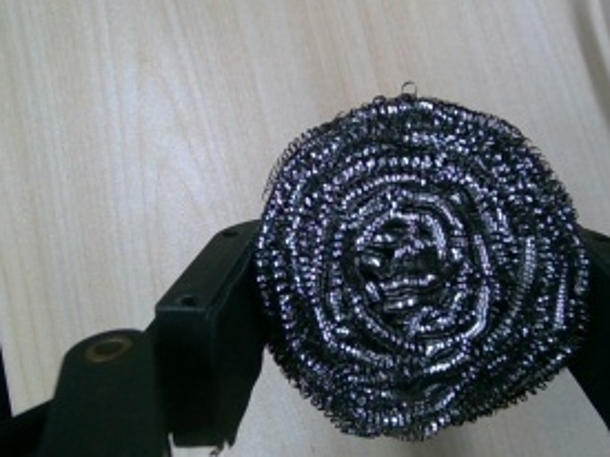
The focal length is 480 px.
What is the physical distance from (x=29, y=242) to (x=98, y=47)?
74 millimetres

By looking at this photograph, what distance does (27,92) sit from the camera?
18.5 cm

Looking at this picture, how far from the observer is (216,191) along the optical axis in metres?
0.17

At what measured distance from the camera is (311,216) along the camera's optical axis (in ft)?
0.22

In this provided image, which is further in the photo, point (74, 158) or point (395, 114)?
point (74, 158)

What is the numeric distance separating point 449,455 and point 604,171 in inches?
4.18

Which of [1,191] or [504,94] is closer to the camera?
[504,94]

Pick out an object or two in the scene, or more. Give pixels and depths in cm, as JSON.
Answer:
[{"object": "steel wool scourer", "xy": [422, 276], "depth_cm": 6.2}]

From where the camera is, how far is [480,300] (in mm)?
60

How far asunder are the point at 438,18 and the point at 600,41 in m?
0.06

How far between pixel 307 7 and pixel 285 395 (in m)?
0.14

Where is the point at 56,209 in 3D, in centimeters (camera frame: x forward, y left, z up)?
(17.9, 8.6, 0.7)

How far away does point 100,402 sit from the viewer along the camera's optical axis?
0.06m

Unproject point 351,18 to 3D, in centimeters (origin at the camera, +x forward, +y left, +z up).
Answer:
(16.9, -1.7, 7.5)

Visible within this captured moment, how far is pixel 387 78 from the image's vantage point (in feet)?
0.54

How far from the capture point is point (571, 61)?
0.509 ft

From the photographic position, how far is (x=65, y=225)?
0.18 metres
